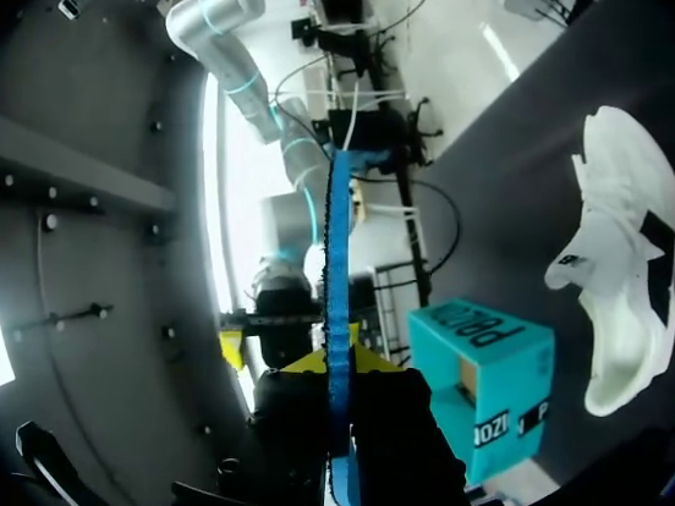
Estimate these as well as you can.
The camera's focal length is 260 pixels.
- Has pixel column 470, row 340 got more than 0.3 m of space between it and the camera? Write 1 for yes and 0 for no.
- 1
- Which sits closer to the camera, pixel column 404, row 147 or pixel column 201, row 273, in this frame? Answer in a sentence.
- Between pixel column 404, row 147 and pixel column 201, row 273, the one closer to the camera is pixel column 404, row 147.
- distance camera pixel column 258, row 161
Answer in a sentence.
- Pixel column 258, row 161 appears at a camera distance of 3.22 m.
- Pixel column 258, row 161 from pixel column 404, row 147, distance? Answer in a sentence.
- Pixel column 258, row 161 and pixel column 404, row 147 sit about 1.97 m from each other.
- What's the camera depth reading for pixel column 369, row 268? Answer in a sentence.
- The z-distance from the camera to pixel column 369, row 268 is 2.91 m.
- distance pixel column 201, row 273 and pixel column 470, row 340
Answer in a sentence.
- The vector from pixel column 201, row 273 to pixel column 470, row 340 has a length of 3.19 m.
